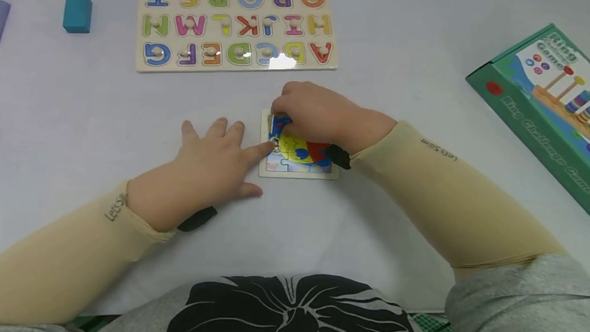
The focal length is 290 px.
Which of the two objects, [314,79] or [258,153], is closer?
[258,153]

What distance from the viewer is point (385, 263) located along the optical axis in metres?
0.391

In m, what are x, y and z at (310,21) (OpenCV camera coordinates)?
(0.024, -0.255, 0.453)

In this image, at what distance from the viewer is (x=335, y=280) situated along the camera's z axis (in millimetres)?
300

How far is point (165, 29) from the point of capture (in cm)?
41.8

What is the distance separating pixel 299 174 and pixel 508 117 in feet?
1.106

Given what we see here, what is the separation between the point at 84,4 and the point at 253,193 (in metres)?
0.399

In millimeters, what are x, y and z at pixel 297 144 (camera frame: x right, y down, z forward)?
(4, -34, 406)

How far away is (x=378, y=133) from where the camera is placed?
295 mm

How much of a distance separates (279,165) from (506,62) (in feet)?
1.208

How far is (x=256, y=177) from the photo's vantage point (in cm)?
38.9

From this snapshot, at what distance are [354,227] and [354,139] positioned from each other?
0.506 ft

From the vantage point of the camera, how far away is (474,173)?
0.914ft

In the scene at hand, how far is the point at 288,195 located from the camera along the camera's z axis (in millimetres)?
391

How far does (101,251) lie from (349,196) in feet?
0.958

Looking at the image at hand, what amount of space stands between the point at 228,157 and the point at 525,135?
44.1 centimetres

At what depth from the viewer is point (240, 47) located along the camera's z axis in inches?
16.65

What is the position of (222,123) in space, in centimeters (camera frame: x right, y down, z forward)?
(-9.4, -6.2, 37.1)

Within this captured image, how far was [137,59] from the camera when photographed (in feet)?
1.329

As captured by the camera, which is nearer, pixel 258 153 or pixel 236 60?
pixel 258 153

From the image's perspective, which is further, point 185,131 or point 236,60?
point 236,60
